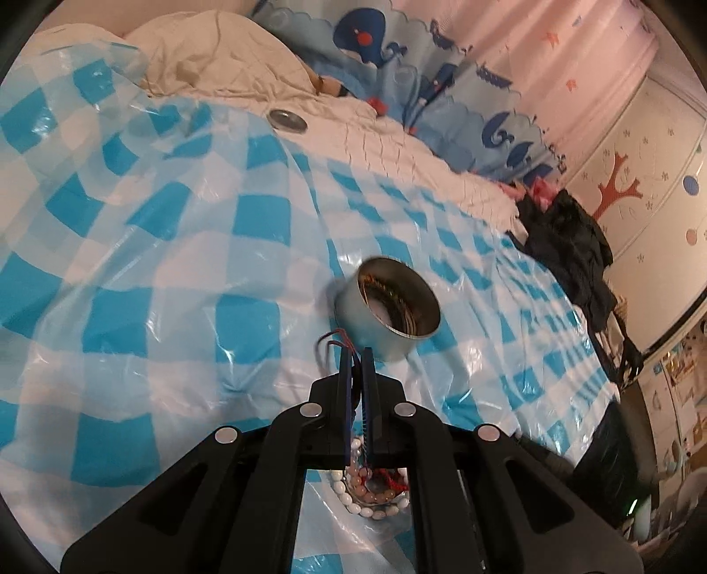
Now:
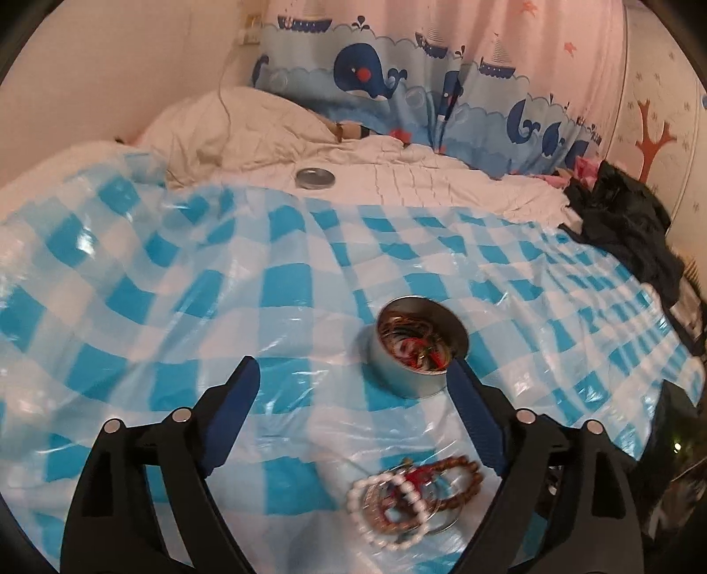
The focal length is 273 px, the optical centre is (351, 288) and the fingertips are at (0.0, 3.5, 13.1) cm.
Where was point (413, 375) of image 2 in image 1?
[392, 337]
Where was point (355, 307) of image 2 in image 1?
[327, 256]
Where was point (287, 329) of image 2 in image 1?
[261, 264]
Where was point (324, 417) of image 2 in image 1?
[293, 371]
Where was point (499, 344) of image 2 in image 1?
[458, 322]
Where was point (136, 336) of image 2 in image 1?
[75, 251]
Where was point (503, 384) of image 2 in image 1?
[460, 360]
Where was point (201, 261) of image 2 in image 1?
[166, 172]
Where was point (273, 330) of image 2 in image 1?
[245, 263]
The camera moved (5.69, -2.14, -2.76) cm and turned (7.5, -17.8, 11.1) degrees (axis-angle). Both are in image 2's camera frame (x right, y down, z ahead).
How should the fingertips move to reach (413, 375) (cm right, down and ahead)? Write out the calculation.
In image 1: (392, 337)
Lens distortion: small
Corrected for the turn = (392, 337) rotated by (-7.5, 17.8, -11.1) degrees = (503, 364)
Shift in x = 503 - 413 = 90 px
Pixels from centre = 503 - 351 = 152 px
Depth = (focal length * move right - pixels from centre * move ahead) / shift = (273 * 5.69 - 152 * (-2.76)) / 90 = (1553.37 - (-419.52)) / 90 = 1972.89 / 90 = 21.9 cm
Right of the camera ~ 5.3 cm
Down from the camera ~ 7.4 cm
From the fingertips = (right, down, depth) - fingertips = (5.3, 7.4, 21.9) - (0.0, 3.5, 13.1) = (5.3, 3.9, 8.8) cm
Between the fingers? no
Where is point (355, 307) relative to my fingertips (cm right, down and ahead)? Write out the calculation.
In image 1: (327, 256)
Lens distortion: small
Corrected for the turn = (327, 256) rotated by (-7.5, 17.8, -11.1) degrees = (410, 289)
Shift in x = 410 - 355 = 55 px
Pixels from centre = 410 - 351 = 59 px
Depth = (focal length * move right - pixels from centre * move ahead) / shift = (273 * 5.69 - 59 * (-2.76)) / 55 = (1553.37 - (-162.84)) / 55 = 1716.21 / 55 = 31.2 cm
Right of the camera = (x - centre x) * depth / focal length = (355 - 351) * 31.2 / 273 = 0.5 cm
Down from the camera = (y - centre y) * depth / focal length = (307 - 288) * 31.2 / 273 = 2.2 cm
From the fingertips = (right, down, depth) - fingertips = (0.5, 2.2, 31.2) - (0.0, 3.5, 13.1) = (0.5, -1.3, 18.1) cm
Between the fingers? no
